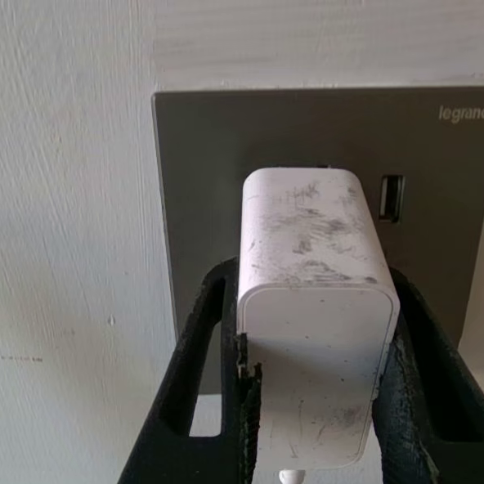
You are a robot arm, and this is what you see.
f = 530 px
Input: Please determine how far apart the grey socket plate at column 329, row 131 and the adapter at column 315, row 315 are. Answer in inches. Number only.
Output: 2.4
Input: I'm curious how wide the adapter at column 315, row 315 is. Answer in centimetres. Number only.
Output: 3.0
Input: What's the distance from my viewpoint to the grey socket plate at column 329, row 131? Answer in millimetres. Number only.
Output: 139
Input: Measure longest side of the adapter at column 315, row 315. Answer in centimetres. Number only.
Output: 7.4
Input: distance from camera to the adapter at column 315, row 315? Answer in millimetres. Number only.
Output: 101
